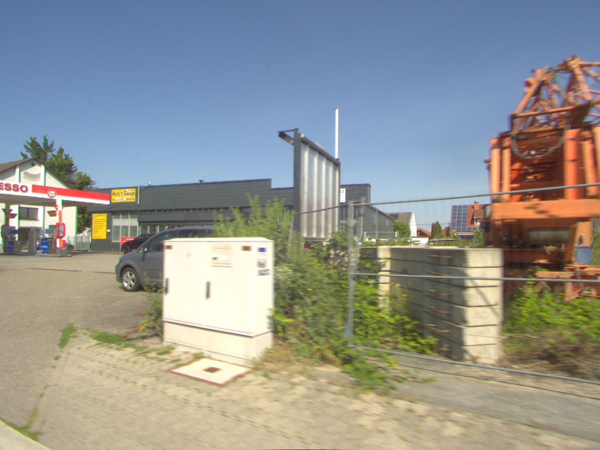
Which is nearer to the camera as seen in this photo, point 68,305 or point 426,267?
point 426,267

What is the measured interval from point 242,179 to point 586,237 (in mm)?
25877

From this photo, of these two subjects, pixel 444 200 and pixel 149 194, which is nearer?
pixel 444 200

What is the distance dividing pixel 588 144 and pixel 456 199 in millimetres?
2101

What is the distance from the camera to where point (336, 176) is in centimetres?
1335

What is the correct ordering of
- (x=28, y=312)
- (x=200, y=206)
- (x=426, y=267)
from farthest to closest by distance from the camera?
1. (x=200, y=206)
2. (x=28, y=312)
3. (x=426, y=267)

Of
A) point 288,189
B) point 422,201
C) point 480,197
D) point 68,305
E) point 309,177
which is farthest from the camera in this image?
point 288,189

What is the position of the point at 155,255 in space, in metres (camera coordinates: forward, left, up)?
(9.07, 3.56, -0.71)

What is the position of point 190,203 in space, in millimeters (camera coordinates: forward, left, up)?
(33369, 9936, 1911)

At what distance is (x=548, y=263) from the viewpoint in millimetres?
8673

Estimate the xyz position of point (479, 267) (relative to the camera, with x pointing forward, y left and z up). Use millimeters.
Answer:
(4545, -2219, -514)

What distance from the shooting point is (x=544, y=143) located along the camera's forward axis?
4.95 m

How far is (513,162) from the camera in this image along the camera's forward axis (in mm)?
5666

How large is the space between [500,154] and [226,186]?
28.7 metres

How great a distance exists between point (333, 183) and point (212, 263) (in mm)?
8791

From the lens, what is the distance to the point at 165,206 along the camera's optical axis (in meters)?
34.3

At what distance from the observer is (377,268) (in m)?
7.35

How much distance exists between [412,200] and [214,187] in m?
29.6

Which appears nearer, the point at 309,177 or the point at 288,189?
the point at 309,177

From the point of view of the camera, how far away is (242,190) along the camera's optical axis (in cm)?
3146

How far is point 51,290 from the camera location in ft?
31.9

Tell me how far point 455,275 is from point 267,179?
2660 cm

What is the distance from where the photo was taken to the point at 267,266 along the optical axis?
173 inches
